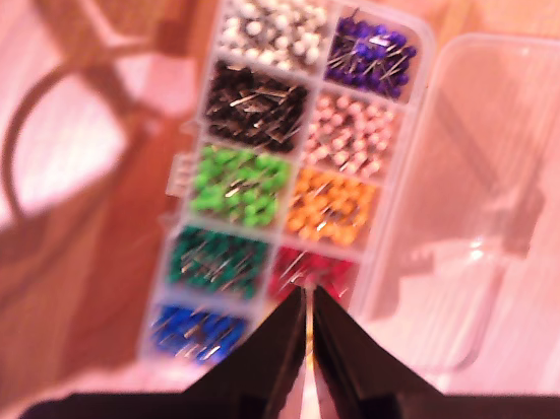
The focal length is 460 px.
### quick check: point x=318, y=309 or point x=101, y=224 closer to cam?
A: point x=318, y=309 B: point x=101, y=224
A: point x=318, y=309

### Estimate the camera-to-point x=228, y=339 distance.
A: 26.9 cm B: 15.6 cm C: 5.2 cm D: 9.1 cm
B: 15.6 cm

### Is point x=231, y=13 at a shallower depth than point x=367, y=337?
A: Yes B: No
B: No

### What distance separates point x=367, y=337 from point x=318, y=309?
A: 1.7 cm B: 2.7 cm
A: 1.7 cm

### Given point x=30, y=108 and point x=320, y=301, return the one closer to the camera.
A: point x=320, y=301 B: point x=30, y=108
A: point x=320, y=301

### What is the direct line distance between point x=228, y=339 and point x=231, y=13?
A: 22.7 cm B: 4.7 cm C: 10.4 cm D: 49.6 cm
C: 10.4 cm

